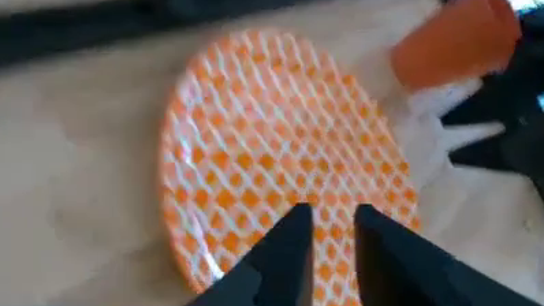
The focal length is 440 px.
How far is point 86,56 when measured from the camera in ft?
0.707

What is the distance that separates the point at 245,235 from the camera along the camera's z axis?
0.232 meters

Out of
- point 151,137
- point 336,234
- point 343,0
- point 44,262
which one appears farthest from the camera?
point 343,0

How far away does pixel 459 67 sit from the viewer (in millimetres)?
372

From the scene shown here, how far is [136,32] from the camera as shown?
23.7 cm

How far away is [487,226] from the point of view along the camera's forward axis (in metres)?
0.439

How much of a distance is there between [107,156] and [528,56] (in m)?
0.270

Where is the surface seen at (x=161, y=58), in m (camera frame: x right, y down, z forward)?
(-0.059, -0.051, 0.243)

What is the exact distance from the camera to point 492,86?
30.3 cm

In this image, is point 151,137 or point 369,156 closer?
point 151,137

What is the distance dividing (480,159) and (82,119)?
232 mm

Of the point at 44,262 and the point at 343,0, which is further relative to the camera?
the point at 343,0

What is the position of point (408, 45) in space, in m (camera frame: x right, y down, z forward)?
(0.125, -0.098, 0.398)

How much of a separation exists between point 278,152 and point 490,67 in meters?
0.216

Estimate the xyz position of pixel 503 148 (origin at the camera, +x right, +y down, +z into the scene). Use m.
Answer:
(0.144, -0.003, 0.266)

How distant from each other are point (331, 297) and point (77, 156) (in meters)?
0.157

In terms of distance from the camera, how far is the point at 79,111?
0.206 meters

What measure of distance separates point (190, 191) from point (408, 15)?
0.346m

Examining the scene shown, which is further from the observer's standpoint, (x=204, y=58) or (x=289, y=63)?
(x=289, y=63)

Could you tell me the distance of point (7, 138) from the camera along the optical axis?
18.3 cm

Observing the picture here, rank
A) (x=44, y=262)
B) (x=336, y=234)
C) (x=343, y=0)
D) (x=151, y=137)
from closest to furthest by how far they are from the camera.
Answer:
(x=44, y=262) → (x=151, y=137) → (x=336, y=234) → (x=343, y=0)

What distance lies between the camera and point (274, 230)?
88 millimetres

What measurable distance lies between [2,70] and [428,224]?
31.6 centimetres
